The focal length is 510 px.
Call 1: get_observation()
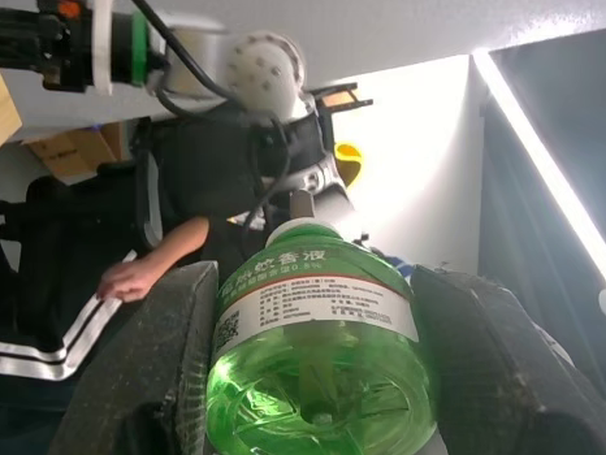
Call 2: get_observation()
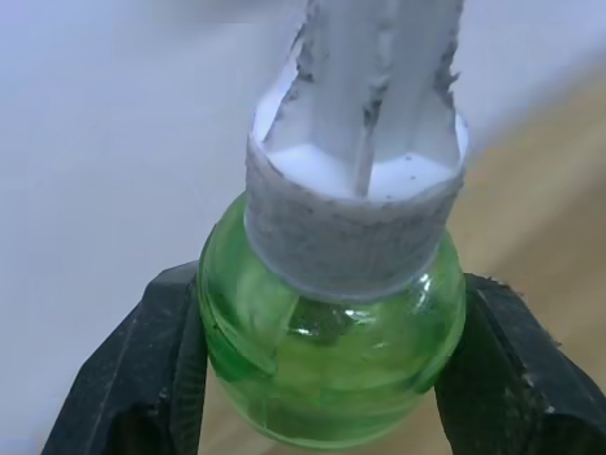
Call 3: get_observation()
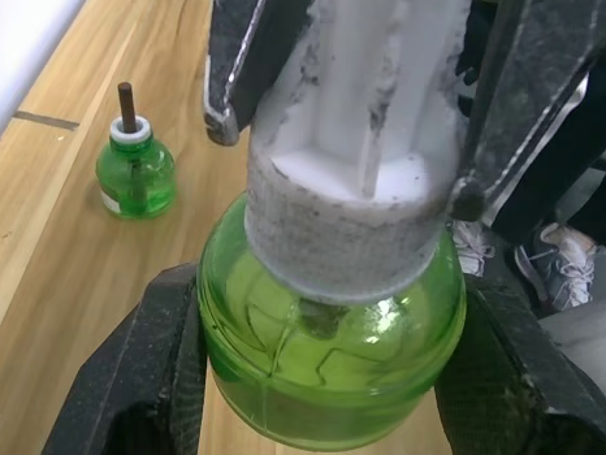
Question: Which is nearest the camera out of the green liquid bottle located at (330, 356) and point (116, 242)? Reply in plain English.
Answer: the green liquid bottle located at (330, 356)

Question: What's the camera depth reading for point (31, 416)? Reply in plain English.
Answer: Somewhere near 8.1 inches.

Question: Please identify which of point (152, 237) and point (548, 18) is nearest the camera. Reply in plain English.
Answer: That would be point (548, 18).

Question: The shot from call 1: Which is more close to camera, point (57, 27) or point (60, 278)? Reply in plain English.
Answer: Point (57, 27) is nearer the lens.

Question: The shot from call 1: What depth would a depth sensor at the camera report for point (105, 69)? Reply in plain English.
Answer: About 13.0 inches.

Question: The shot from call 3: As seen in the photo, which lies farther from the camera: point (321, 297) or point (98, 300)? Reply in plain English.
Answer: Point (98, 300) sits farther back.

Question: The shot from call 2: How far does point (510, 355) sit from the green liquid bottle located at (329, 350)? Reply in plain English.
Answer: 0.9 inches or so.

